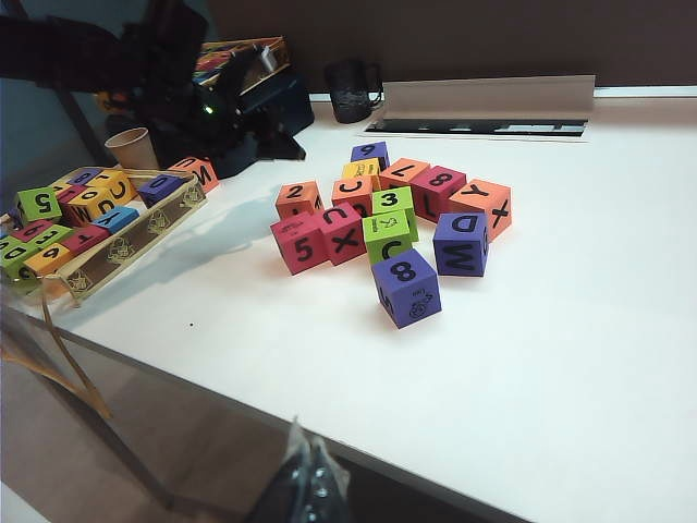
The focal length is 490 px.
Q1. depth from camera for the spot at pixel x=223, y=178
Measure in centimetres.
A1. 88.2 centimetres from the camera.

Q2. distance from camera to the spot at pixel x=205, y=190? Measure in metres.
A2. It's roughly 0.846 metres from the lens.

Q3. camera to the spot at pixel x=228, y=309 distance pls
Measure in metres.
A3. Roughly 0.587 metres.

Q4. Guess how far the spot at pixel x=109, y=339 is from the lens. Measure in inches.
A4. The camera is 23.4 inches from the spot at pixel x=109, y=339.

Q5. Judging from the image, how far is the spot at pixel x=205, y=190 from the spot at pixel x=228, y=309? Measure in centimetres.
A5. I get 33.1 centimetres.

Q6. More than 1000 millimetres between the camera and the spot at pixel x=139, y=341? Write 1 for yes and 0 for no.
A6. 0

